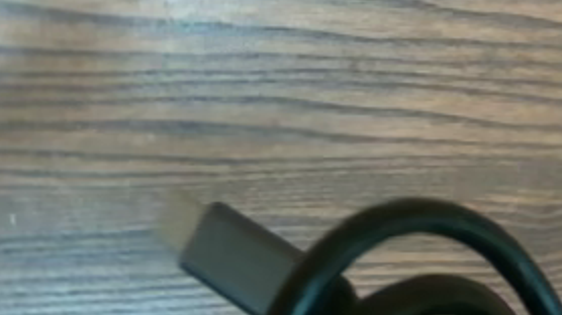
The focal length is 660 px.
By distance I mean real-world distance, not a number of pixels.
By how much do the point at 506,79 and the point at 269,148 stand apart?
0.284ft

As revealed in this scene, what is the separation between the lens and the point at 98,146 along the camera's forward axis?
19.9cm

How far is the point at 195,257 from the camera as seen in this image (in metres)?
0.209

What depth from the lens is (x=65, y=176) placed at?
0.649ft

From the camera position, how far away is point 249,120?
21.0 cm

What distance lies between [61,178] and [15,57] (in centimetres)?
3.8

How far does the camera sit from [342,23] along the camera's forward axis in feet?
0.694

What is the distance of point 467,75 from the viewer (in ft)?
0.745

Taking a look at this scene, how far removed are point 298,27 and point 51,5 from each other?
0.073m

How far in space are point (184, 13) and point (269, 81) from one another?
1.31 inches

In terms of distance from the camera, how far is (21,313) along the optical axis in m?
0.203

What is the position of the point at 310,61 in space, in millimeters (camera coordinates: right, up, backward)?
(9, 30, -211)

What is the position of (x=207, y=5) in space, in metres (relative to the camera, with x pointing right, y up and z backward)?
(-0.022, 0.045, -0.199)

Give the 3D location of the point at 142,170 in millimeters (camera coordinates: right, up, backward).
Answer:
(-43, -4, -204)

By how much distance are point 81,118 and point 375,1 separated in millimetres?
98

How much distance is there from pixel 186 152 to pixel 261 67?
35 millimetres

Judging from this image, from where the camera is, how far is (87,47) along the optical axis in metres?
0.192

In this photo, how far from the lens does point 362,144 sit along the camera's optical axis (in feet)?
0.729
